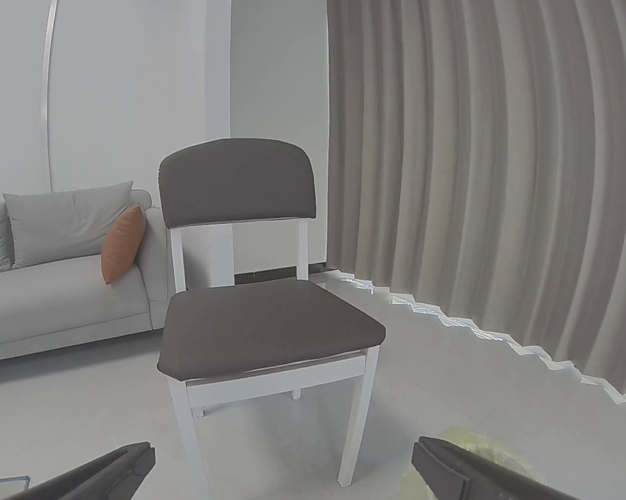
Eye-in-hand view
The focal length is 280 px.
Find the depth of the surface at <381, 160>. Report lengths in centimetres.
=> 204.1 centimetres
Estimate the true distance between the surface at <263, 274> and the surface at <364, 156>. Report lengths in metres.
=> 1.201 metres
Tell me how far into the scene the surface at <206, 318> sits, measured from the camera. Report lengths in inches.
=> 19.2 inches
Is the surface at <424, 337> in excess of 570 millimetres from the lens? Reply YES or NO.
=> YES
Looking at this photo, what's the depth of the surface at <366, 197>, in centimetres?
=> 217.5 centimetres
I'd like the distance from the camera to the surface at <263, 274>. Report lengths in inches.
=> 88.9 inches
